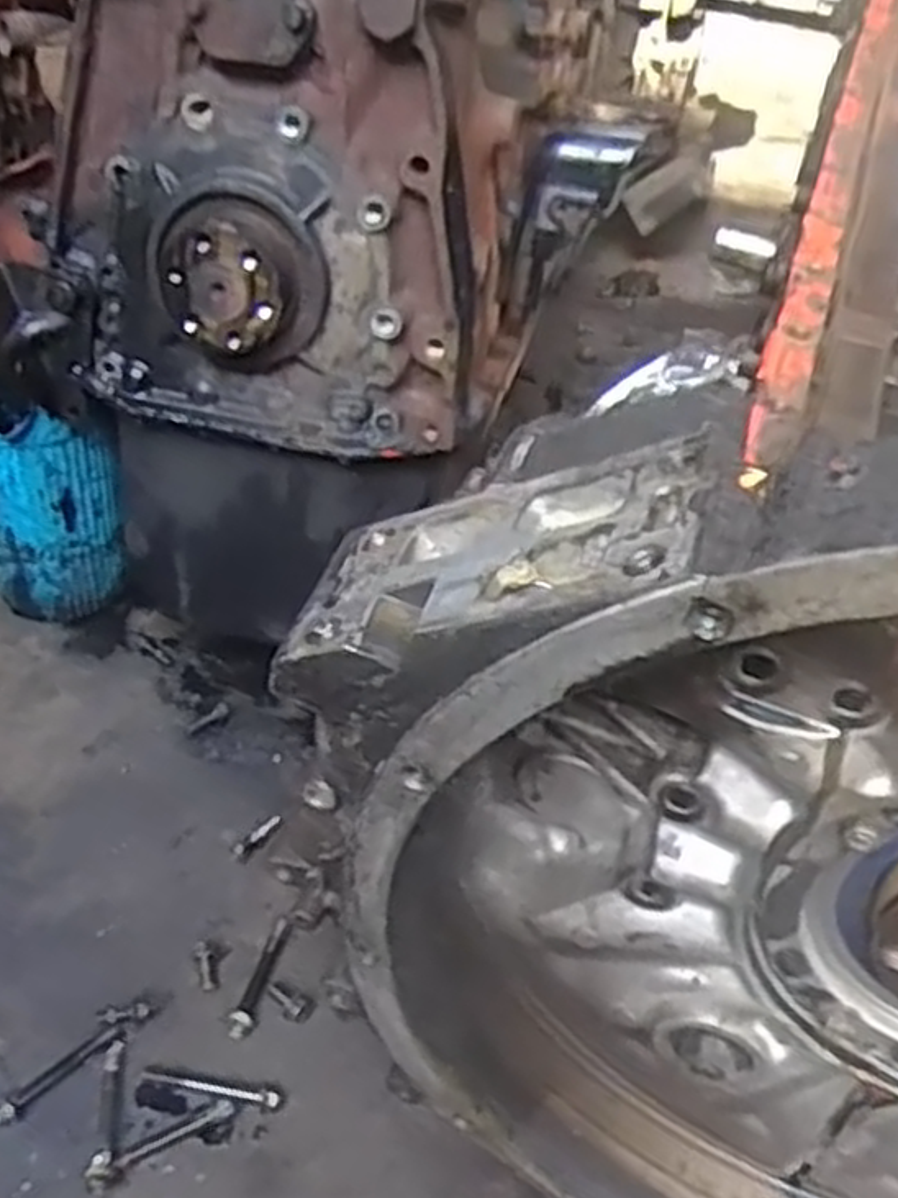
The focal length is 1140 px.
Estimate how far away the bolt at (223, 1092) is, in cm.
82.0
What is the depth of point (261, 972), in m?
0.874
